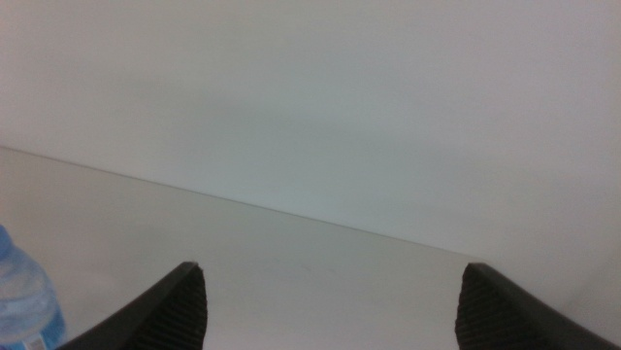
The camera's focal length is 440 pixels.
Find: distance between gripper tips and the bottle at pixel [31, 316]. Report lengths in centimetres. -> 35.7 centimetres
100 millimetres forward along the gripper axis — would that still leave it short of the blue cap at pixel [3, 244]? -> yes
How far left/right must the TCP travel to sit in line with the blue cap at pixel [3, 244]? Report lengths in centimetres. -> left: 23.6 centimetres
